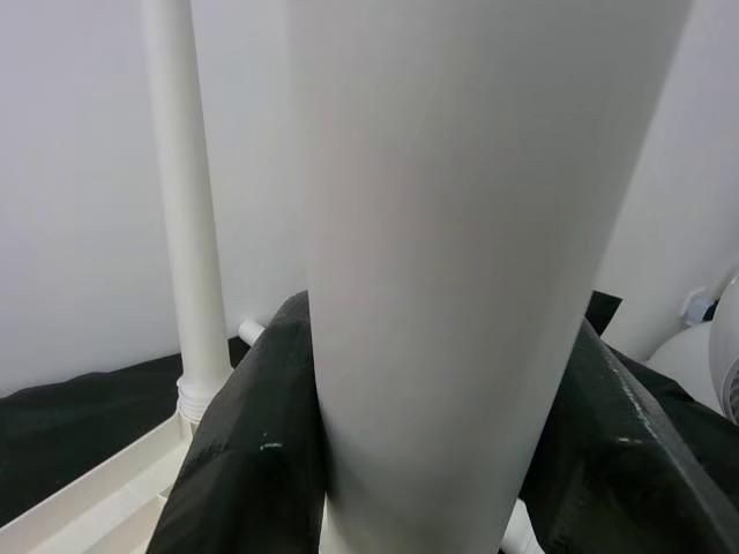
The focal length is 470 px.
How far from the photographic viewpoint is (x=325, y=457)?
0.217ft

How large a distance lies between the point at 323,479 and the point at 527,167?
0.164ft

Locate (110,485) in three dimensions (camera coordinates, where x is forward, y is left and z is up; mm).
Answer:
(325, 184, -146)

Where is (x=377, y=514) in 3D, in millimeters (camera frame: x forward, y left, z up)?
(65, 0, -33)

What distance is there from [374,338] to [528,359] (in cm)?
1.8

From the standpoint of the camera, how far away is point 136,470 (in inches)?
13.31

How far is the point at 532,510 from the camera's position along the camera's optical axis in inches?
2.58

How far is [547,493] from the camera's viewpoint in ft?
0.20

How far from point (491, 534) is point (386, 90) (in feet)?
0.21

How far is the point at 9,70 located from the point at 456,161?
0.42 m

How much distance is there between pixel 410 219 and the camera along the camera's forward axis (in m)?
0.05

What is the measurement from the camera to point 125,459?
33.7cm

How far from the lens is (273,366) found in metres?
0.06

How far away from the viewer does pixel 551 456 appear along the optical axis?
61 millimetres

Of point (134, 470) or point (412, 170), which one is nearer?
point (412, 170)

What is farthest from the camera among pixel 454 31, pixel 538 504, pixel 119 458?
pixel 119 458

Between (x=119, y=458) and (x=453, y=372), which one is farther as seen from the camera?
(x=119, y=458)
